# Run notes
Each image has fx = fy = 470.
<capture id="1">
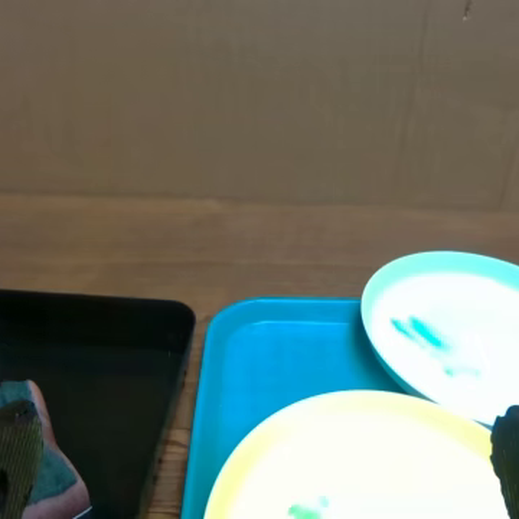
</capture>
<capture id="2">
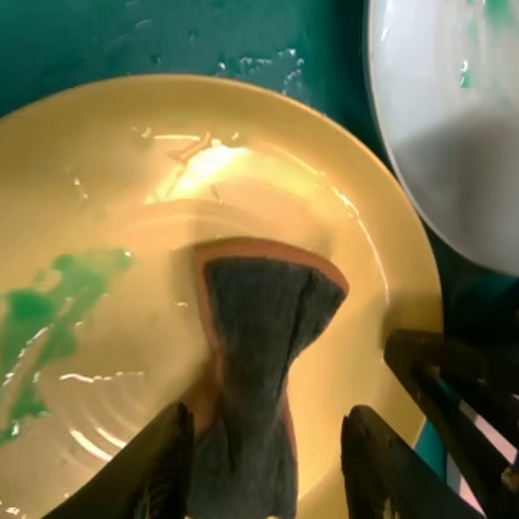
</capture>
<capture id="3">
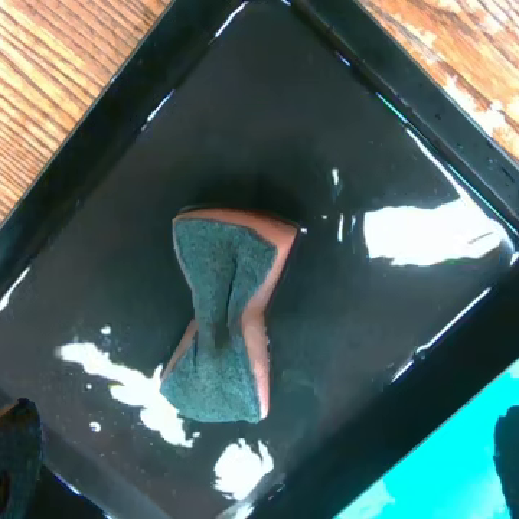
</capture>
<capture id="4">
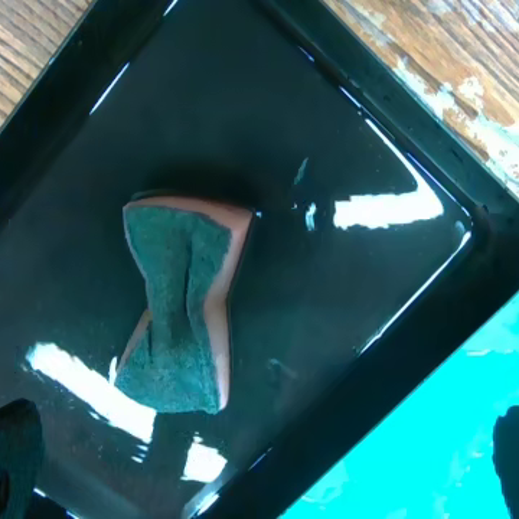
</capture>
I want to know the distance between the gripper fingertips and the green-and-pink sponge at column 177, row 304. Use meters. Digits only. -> 0.110
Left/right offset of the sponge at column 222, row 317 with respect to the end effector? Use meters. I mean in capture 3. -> left: 0.020
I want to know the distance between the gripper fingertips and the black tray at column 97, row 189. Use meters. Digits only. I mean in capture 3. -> 0.160
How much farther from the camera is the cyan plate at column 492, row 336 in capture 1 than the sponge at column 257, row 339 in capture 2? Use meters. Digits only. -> 0.234
